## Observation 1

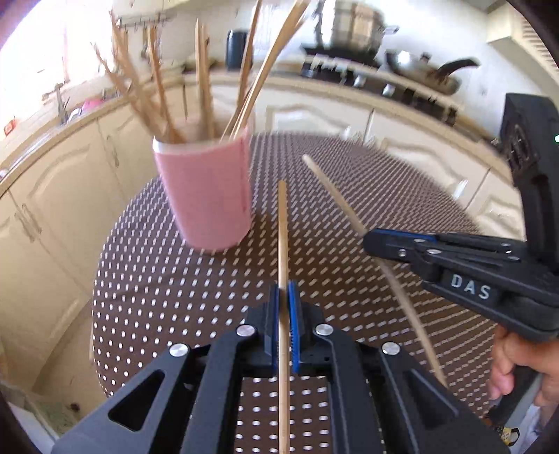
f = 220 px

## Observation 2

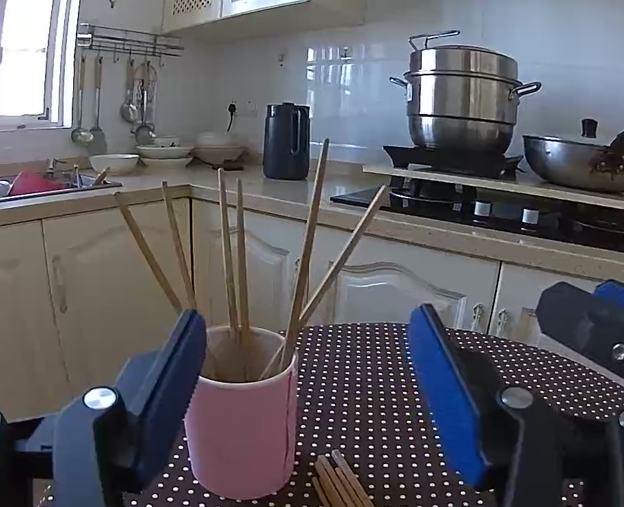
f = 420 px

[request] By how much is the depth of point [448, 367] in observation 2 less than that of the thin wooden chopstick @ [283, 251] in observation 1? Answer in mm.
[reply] 39 mm.
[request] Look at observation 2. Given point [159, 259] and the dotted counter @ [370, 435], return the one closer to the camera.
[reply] The dotted counter @ [370, 435].
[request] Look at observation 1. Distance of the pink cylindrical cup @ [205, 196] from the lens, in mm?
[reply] Roughly 151 mm.
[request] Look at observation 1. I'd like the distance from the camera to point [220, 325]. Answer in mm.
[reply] Roughly 152 mm.
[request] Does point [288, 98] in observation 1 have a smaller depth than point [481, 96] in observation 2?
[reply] Yes.
